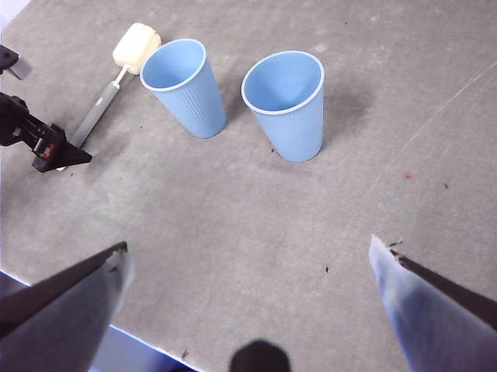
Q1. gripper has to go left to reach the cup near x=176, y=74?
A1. yes

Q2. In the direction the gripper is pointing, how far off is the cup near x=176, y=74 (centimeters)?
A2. 35.7 cm

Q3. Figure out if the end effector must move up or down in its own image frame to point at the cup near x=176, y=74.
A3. up

